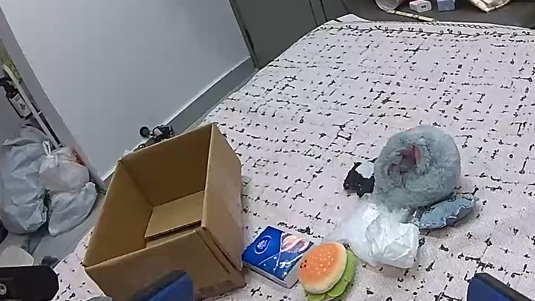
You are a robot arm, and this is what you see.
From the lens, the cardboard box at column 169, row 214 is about 0.560 m away.
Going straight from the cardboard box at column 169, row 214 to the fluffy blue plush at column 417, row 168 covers 0.351 m.
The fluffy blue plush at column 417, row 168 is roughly 0.083 m across.
